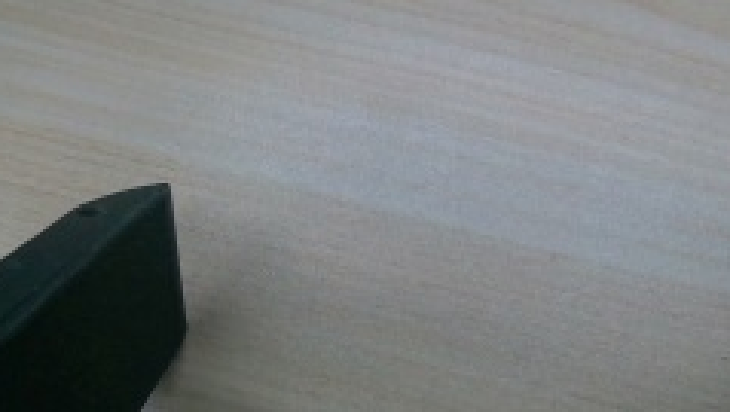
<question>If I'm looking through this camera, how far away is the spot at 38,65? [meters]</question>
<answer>0.086 meters</answer>
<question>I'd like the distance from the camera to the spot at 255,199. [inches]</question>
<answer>3.0 inches</answer>
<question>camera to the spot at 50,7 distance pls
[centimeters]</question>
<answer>9.0 centimeters</answer>
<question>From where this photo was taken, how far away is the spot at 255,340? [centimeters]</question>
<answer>6.8 centimeters</answer>
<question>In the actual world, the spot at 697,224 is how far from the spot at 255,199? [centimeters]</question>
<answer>4.9 centimeters</answer>
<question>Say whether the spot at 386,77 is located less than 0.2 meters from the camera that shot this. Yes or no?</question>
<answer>yes</answer>
